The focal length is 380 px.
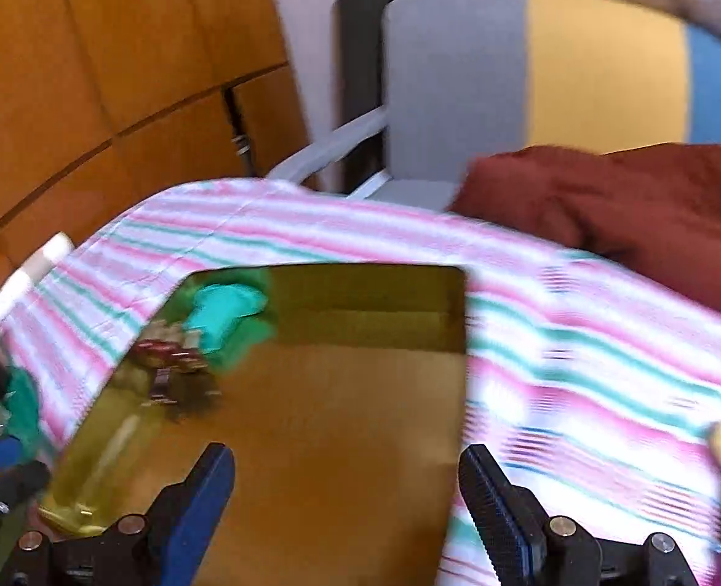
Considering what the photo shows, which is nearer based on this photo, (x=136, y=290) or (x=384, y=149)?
(x=136, y=290)

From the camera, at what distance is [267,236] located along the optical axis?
477 mm

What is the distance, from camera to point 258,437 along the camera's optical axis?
256 mm

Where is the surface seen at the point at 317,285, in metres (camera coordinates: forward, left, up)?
(0.332, 0.037, 0.007)

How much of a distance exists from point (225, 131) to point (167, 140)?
222mm

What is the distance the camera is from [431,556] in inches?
6.79

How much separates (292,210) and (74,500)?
442 mm

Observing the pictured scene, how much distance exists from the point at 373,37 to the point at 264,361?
100.3cm

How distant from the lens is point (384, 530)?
191 mm

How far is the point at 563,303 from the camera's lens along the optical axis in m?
0.311

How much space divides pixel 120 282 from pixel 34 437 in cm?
26.7

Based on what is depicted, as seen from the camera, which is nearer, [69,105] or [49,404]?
[49,404]

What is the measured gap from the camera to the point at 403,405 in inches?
10.14

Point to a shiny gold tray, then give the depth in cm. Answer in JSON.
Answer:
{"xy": [349, 470], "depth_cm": 22.5}

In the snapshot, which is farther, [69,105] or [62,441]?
[69,105]

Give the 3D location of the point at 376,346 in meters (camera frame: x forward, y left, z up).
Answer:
(0.304, -0.013, -0.043)

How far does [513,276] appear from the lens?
1.129 feet

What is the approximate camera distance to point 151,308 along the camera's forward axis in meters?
0.405

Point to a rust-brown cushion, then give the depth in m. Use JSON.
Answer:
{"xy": [656, 218], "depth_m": 0.312}
